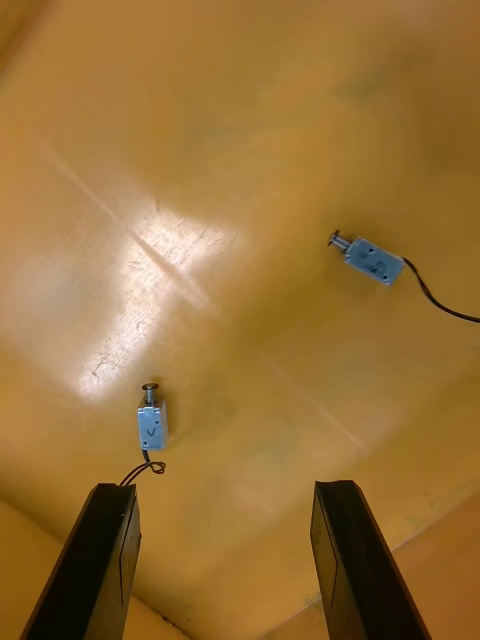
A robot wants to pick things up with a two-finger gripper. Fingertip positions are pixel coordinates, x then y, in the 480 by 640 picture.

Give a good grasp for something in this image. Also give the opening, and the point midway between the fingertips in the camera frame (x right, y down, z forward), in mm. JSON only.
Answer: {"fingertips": [[338, 292], [383, 215]], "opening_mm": 33, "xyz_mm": [50, -21, 152]}

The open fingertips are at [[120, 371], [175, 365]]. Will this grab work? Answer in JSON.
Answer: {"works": false, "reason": "slips"}

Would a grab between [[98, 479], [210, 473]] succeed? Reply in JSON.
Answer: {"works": false, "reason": "misses"}

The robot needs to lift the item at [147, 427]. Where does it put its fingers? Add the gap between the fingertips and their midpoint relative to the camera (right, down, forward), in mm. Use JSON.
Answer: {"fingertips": [[119, 408], [192, 410]], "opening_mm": 33, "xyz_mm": [-34, 45, 177]}

